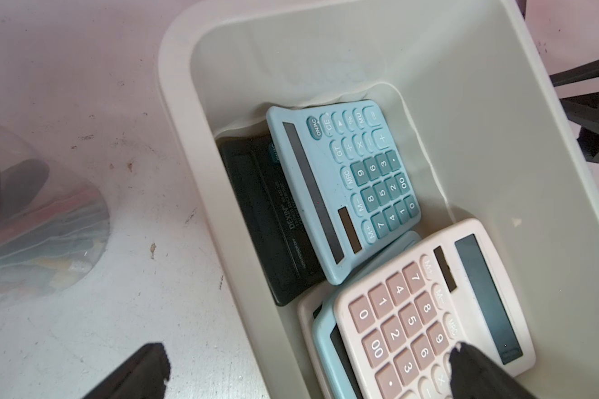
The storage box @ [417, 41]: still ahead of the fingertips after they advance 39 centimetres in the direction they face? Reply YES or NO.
NO
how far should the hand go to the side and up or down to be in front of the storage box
right by 8.2 centimetres and up by 7.9 centimetres
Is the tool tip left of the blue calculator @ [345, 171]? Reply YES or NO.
YES
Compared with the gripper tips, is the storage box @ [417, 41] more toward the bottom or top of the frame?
top
